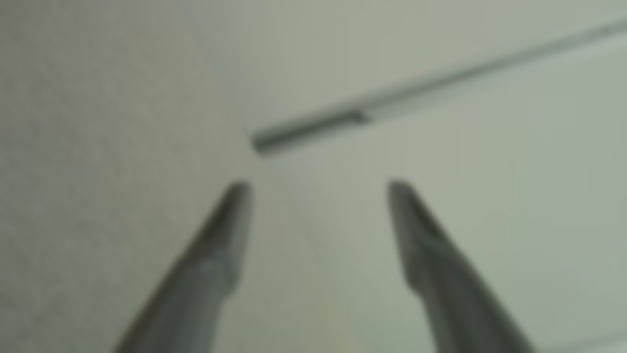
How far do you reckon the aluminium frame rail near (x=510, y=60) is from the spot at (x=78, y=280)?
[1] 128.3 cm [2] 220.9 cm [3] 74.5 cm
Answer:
3
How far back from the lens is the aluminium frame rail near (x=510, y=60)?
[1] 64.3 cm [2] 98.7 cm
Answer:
1
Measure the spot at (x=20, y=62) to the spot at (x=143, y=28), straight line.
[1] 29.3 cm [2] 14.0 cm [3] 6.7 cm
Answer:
2
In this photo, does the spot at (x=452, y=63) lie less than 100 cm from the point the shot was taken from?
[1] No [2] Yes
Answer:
2
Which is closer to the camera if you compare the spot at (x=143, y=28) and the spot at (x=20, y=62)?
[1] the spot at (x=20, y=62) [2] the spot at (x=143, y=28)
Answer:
1
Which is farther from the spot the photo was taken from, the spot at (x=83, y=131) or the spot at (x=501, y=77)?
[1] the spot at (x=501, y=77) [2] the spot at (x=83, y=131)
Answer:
1
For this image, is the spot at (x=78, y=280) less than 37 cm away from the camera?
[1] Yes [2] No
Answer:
1
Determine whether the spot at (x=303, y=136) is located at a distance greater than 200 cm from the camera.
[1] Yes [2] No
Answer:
2
